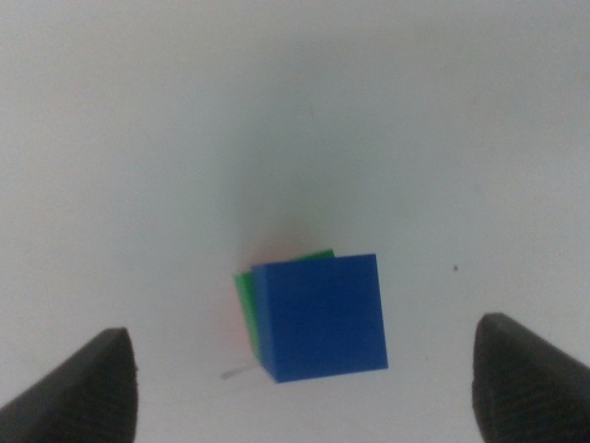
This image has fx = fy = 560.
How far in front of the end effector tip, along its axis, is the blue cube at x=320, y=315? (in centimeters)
11.8
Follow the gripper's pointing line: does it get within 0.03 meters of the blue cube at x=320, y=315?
no
